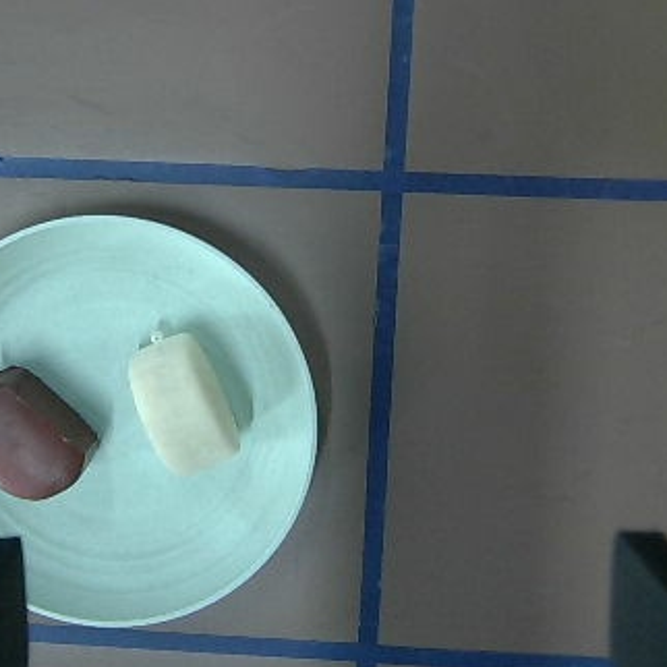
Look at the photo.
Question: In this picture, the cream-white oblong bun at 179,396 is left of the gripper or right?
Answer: left

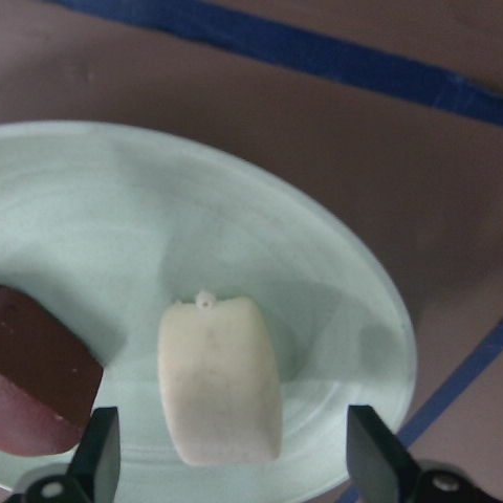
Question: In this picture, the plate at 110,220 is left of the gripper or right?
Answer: left

